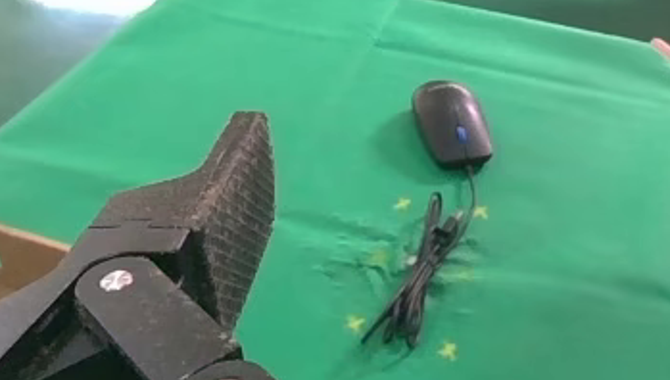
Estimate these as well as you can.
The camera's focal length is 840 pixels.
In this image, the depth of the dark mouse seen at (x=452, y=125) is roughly 72 cm.
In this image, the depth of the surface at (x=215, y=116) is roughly 79 cm.
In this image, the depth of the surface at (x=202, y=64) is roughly 85 cm.
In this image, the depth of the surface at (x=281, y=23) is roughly 91 cm.
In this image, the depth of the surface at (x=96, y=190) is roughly 71 cm.
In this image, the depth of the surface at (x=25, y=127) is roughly 78 cm.
